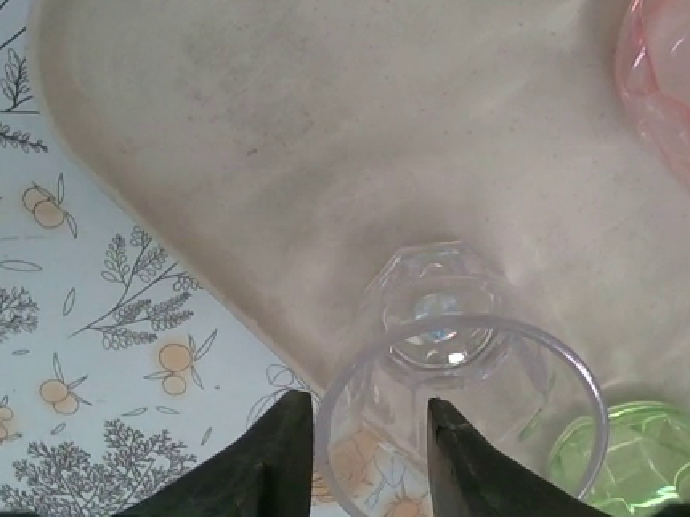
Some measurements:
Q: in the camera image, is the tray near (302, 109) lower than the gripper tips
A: No.
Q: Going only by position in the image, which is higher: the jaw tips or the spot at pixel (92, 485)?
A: The jaw tips.
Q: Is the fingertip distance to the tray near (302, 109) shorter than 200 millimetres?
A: Yes.
